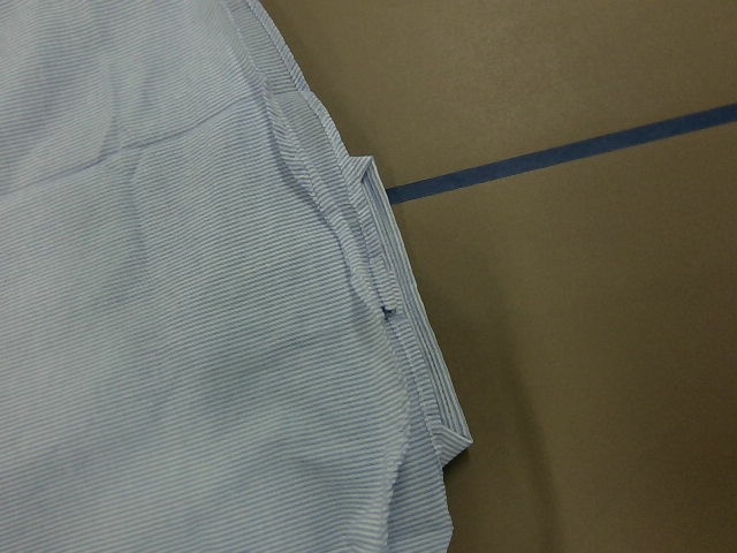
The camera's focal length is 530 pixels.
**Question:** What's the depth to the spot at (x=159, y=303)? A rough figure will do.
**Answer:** 0.30m

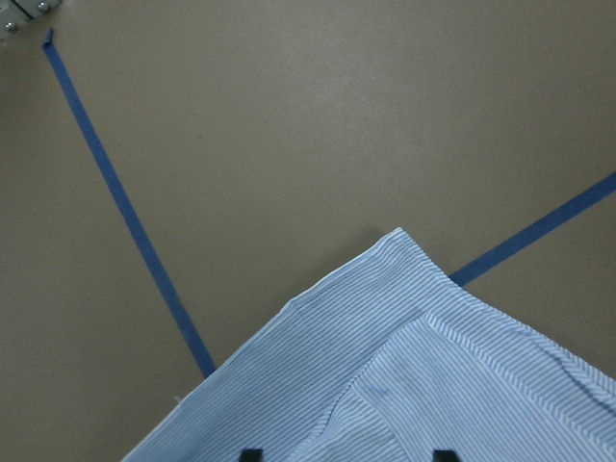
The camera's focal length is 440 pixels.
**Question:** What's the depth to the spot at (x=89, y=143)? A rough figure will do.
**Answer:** 0.34m

